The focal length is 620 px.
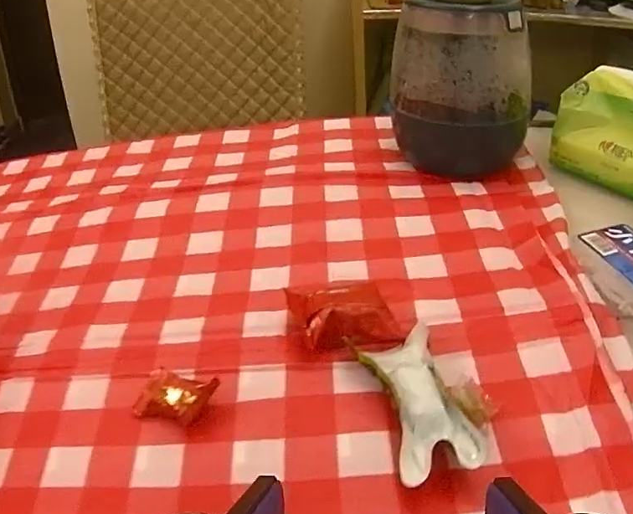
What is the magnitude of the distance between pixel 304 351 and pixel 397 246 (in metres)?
0.131

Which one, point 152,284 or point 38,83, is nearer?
point 152,284

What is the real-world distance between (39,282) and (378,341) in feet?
0.927

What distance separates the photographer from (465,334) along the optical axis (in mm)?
370

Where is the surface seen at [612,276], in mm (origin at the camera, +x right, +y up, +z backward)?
(191, -9, -374)

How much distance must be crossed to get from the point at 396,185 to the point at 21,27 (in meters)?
3.117

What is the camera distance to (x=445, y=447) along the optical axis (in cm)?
27.6

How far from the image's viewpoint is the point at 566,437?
29.7 centimetres

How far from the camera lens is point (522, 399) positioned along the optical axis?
12.68 inches

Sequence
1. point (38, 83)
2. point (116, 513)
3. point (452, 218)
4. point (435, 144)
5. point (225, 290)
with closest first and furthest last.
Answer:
1. point (116, 513)
2. point (225, 290)
3. point (452, 218)
4. point (435, 144)
5. point (38, 83)

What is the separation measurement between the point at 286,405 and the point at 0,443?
0.583ft

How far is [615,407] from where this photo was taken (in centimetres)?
30.7

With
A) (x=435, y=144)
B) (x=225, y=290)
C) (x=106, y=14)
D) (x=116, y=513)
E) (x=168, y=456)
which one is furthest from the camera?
(x=106, y=14)

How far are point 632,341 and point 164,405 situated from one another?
11.27 inches

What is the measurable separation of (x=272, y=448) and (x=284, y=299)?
0.128 meters

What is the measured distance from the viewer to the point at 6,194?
631 millimetres

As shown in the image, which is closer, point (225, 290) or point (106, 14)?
point (225, 290)

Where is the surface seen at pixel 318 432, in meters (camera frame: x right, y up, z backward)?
(0.000, -0.091, -0.319)

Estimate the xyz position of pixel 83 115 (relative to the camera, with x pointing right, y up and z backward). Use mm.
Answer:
(-600, 373, -1504)

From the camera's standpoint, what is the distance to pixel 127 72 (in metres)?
1.197

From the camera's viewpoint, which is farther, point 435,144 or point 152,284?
point 435,144

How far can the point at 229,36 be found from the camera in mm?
1174

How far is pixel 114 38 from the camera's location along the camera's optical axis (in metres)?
1.160
